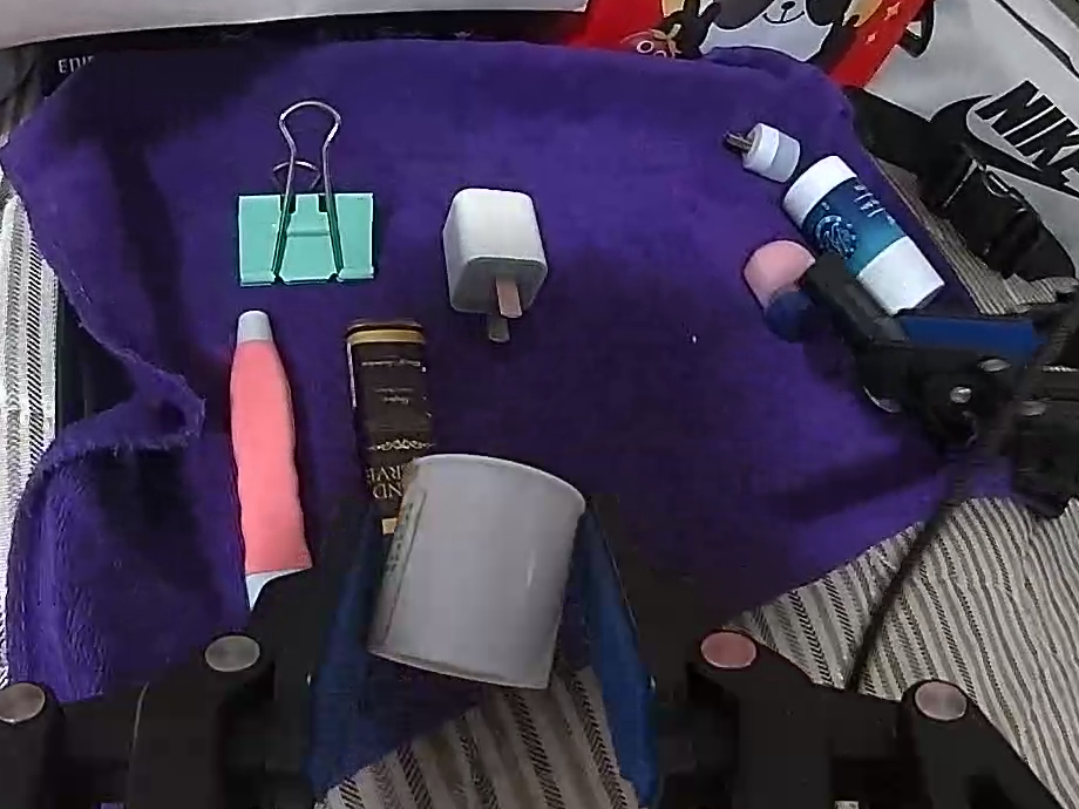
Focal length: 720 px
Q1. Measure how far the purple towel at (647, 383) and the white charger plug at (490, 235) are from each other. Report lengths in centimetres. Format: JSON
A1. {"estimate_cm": 7.1}

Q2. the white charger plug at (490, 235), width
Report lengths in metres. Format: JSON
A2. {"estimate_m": 0.029}

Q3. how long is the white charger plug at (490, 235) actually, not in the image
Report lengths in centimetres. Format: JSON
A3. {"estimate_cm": 4.7}

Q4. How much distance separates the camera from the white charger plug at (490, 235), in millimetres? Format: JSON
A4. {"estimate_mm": 212}

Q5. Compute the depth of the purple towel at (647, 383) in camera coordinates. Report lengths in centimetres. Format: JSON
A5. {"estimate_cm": 22.9}

